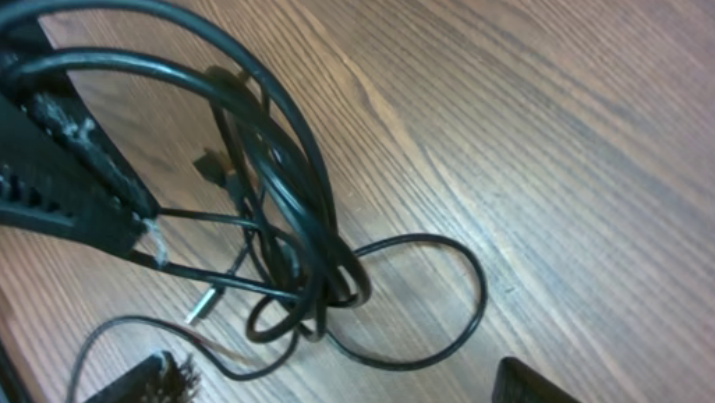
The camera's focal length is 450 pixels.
camera-to-spot at (63, 16) distance ... 0.409 meters.
camera-to-spot at (586, 219) distance ... 0.305 meters.
camera-to-spot at (105, 214) distance ... 0.114 meters.
camera-to-spot at (665, 236) distance ... 0.295 meters.
